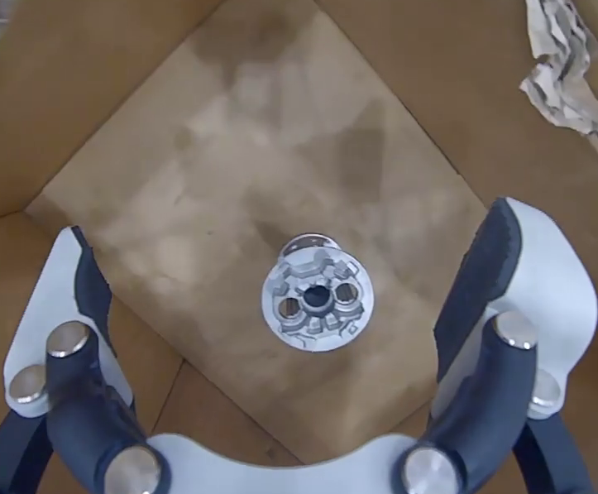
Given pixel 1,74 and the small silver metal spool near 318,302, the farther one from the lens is the small silver metal spool near 318,302.
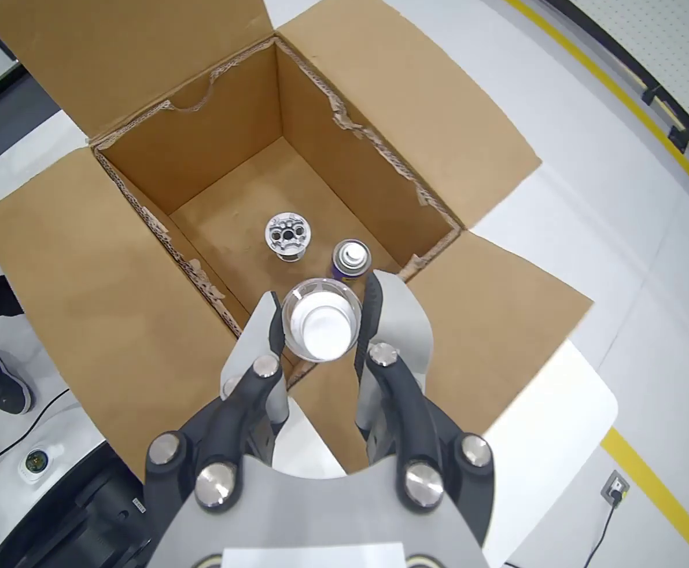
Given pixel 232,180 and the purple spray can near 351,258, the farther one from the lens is pixel 232,180.
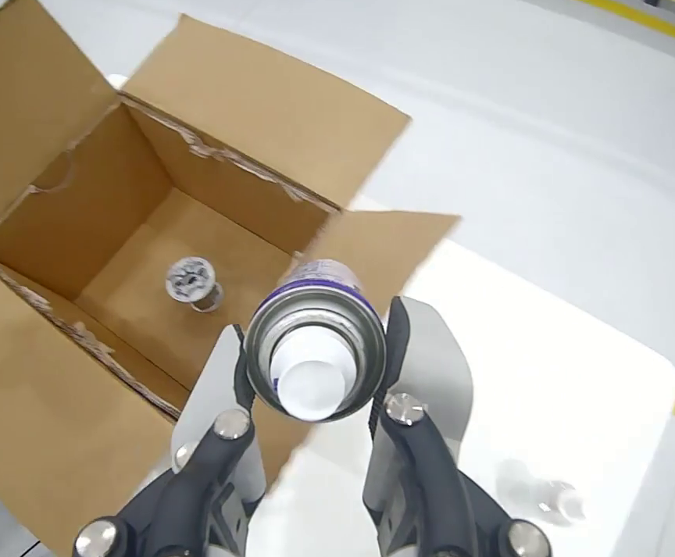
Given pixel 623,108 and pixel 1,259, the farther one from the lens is pixel 623,108.
